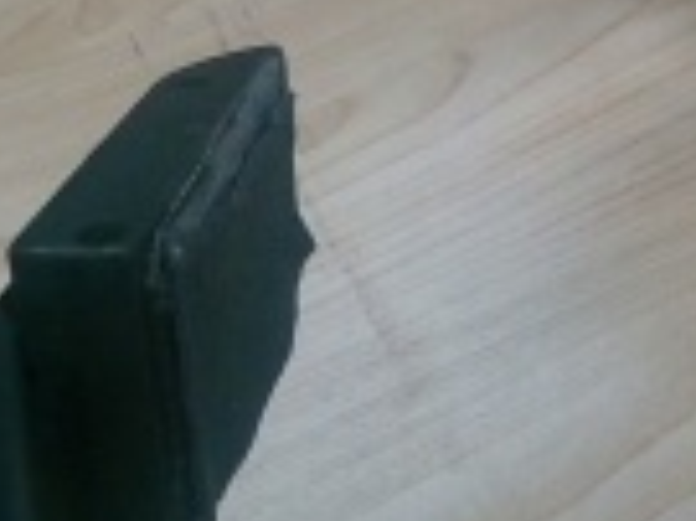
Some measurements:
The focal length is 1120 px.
viewer distance to the spot at <332, 172> (cm): 28
the spot at <507, 110> depth from viewpoint (cm): 28
the spot at <152, 373> z distance from camera (cm): 8
farther of the spot at <585, 250> and the spot at <172, 291>: spot at <585, 250>
range the spot at <585, 250> to the spot at <507, 214> (cm): 2
the spot at <507, 214> depth (cm): 27
